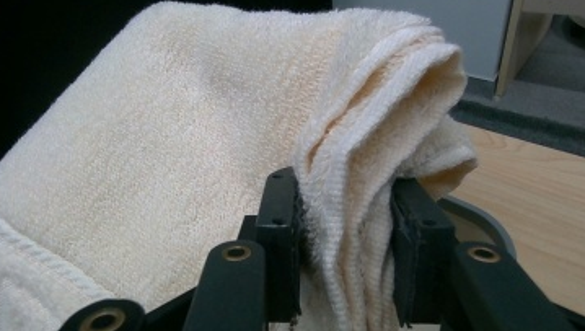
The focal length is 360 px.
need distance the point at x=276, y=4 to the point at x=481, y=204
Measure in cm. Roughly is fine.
108 cm

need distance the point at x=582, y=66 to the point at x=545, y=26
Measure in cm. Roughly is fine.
26 cm

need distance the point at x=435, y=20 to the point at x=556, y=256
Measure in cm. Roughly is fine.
118 cm

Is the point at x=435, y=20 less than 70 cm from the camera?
No

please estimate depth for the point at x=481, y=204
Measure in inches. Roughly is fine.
13 in

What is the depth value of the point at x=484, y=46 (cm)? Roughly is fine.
122 cm

